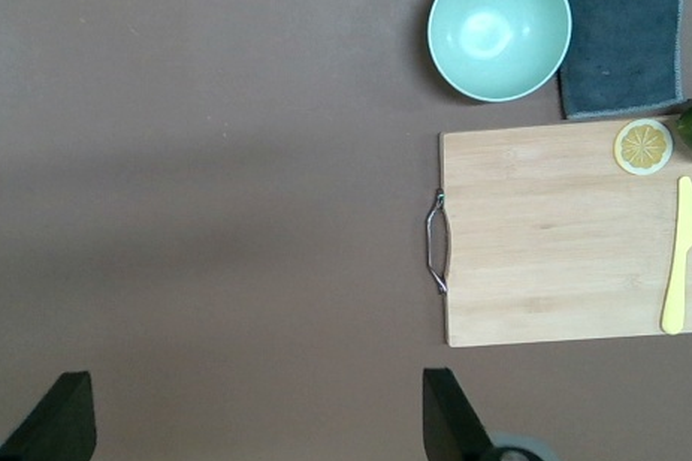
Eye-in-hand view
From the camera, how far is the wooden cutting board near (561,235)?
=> about 60.6 cm
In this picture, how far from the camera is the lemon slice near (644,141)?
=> about 58.5 cm
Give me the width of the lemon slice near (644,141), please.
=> about 5.8 cm
